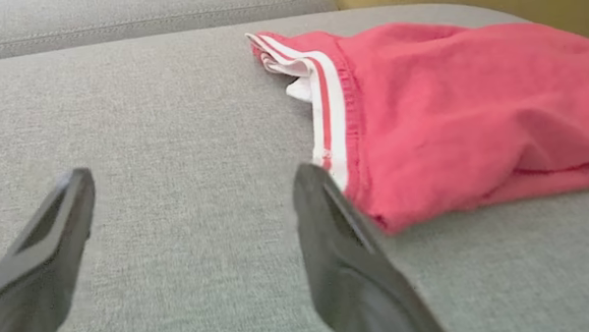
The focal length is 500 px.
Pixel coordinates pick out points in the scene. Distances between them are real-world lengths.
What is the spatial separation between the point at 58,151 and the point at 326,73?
0.503ft

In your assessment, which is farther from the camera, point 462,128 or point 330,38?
point 330,38

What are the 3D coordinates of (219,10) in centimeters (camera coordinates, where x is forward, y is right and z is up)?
(59.7, -9.0, 18.8)

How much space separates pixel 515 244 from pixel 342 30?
0.819 ft

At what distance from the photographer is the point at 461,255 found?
0.746 feet

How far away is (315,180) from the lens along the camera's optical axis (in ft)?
0.336

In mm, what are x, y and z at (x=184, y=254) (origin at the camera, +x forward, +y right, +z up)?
(214, -47, -38)

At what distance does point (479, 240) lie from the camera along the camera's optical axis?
23.5 cm

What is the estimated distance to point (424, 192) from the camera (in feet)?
0.738

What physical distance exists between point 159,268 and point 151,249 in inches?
0.45

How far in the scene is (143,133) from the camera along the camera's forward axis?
280mm

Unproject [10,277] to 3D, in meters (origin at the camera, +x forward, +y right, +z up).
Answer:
(0.073, -0.044, -0.018)

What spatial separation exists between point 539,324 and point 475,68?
0.146m

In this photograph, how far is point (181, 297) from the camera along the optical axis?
198mm

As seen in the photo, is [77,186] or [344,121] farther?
[344,121]

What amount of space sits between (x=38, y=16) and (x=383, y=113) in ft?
1.589

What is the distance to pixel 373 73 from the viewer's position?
0.910 feet

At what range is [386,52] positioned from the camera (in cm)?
29.6

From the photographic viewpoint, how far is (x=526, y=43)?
0.333 m

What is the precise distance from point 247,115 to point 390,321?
0.770ft

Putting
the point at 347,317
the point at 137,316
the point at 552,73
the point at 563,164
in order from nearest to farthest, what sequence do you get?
the point at 347,317
the point at 137,316
the point at 563,164
the point at 552,73

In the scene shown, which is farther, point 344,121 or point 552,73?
point 552,73

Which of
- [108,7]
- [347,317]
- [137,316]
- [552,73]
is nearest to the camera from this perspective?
[347,317]
